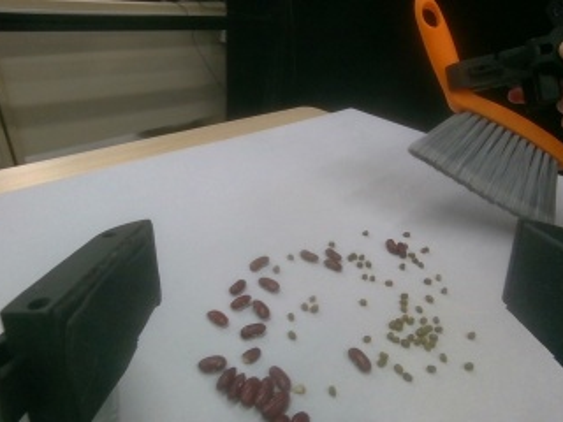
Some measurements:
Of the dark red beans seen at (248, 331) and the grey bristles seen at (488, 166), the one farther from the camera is the grey bristles.
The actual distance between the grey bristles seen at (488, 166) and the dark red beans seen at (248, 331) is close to 254 millimeters.
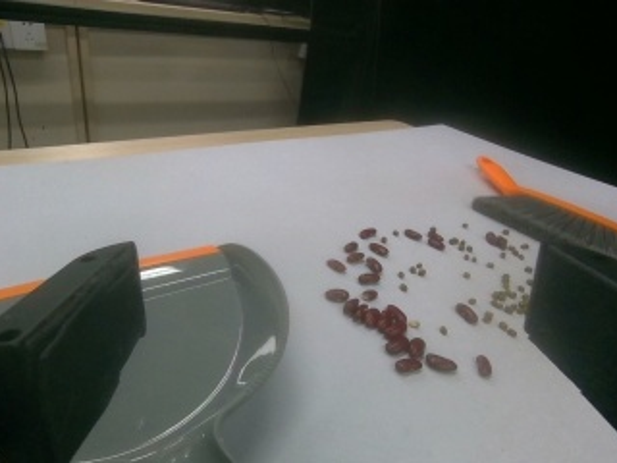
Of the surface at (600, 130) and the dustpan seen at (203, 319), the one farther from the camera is the surface at (600, 130).
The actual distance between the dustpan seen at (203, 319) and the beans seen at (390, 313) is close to 113 millimeters.
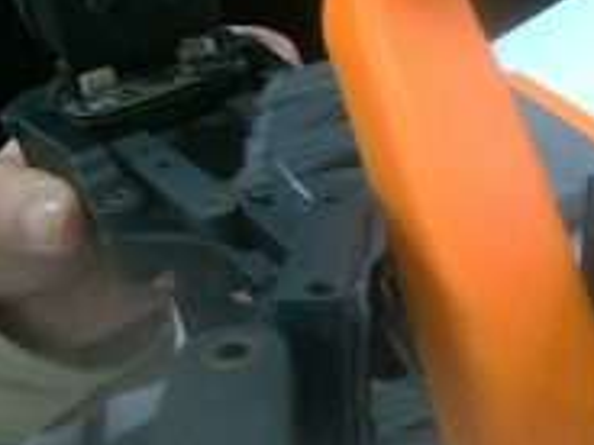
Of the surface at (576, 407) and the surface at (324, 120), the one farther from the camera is the surface at (324, 120).
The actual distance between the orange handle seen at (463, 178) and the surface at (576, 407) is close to 30 millimeters.
